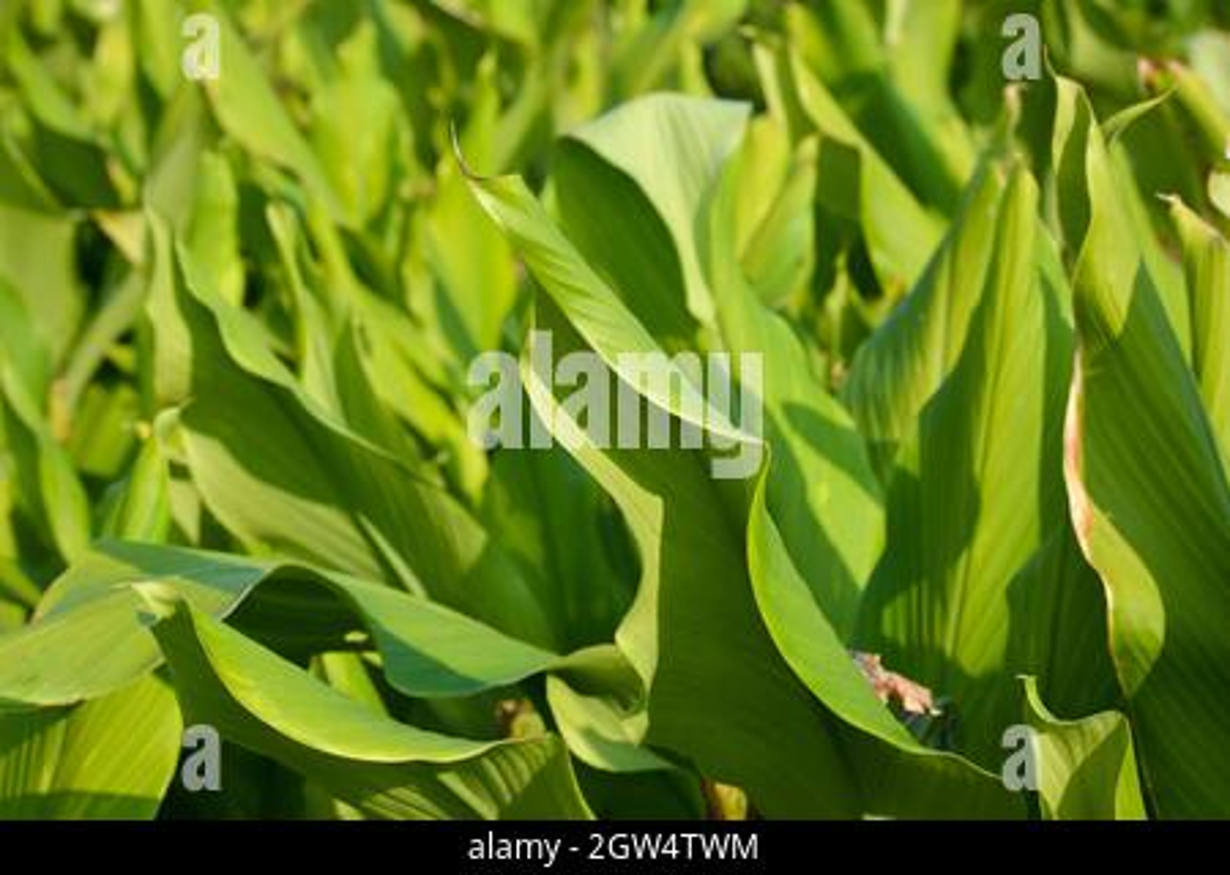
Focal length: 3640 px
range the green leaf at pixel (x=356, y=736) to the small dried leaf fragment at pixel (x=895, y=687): 0.8 feet
